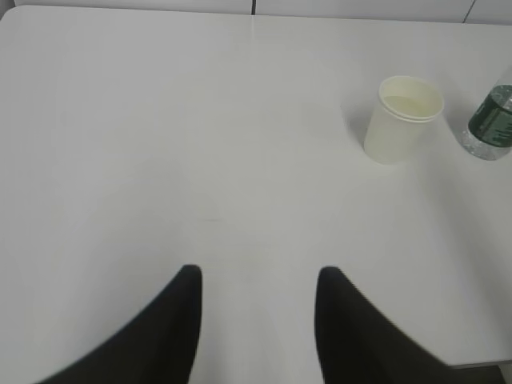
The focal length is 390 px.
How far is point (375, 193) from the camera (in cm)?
44.4
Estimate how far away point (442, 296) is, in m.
0.37
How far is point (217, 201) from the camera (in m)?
0.42
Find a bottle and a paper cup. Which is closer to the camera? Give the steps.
Bottle: at (492, 123), depth ~ 46.2 cm
Paper cup: at (402, 118), depth ~ 41.1 cm
Depths: 41.1 < 46.2
Answer: paper cup
